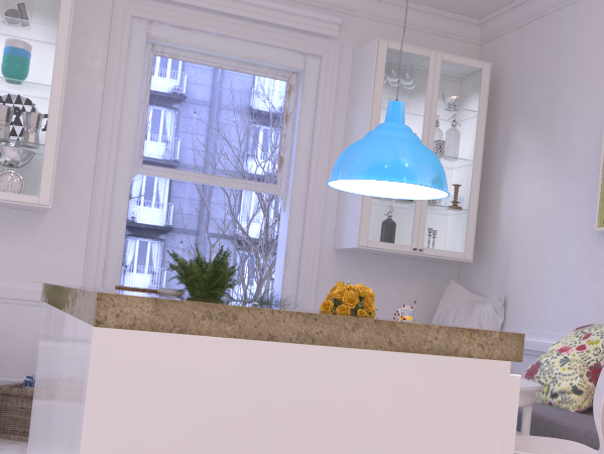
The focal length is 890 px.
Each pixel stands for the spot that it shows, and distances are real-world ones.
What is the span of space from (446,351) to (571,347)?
3.15m

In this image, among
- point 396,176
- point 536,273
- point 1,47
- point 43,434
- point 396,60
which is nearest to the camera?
point 43,434

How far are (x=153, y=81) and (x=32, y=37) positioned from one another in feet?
3.01

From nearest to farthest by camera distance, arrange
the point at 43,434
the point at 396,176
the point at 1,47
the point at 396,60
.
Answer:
1. the point at 43,434
2. the point at 396,176
3. the point at 1,47
4. the point at 396,60

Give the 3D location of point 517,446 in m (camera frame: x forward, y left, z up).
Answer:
(3.06, -0.75, -0.77)

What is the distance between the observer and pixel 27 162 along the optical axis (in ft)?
16.0

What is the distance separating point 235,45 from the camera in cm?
574

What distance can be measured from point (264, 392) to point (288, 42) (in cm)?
480

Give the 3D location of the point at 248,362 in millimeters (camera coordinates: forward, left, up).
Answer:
(1228, 74, -187)

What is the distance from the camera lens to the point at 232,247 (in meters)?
9.08

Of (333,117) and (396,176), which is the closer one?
(396,176)

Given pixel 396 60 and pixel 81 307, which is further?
pixel 396 60

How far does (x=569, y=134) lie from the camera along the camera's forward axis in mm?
5148

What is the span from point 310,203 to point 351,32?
1.17 metres

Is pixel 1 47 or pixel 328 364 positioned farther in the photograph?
pixel 1 47

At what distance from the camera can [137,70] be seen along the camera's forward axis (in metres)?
5.53

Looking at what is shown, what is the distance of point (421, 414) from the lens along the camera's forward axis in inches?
51.7

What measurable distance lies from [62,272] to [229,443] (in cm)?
428

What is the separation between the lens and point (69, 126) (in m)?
5.35

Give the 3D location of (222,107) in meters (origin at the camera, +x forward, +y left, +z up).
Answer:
(5.81, 0.51, 0.76)

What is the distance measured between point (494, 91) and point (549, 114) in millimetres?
718

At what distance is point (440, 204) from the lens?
569 cm

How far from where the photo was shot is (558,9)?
5.43 m
